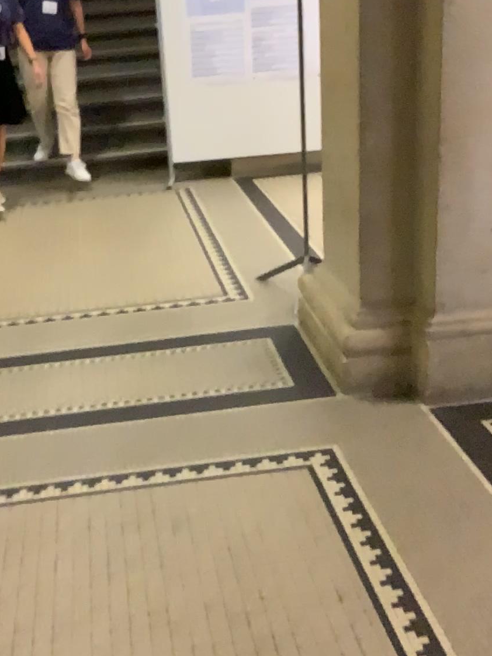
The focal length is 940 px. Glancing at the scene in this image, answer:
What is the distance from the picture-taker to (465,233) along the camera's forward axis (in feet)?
9.80

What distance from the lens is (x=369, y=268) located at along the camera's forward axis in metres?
3.20

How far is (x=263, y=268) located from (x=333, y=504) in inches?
84.0

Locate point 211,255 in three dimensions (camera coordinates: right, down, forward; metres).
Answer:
(-0.18, -0.37, 4.78)

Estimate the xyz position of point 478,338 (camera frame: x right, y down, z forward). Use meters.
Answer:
(0.75, 0.03, 3.11)

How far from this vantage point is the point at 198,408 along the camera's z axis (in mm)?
3218

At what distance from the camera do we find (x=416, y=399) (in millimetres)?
3179

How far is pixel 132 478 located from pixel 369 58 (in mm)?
1497

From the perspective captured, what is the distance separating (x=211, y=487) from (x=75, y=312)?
164cm

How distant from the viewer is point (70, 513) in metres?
2.60

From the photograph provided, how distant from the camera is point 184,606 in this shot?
220 cm

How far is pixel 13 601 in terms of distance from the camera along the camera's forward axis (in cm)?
223

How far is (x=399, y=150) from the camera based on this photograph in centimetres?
305

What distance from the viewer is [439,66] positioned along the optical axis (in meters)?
2.79

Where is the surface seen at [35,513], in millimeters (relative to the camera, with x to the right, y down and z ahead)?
(-586, 519, 2605)
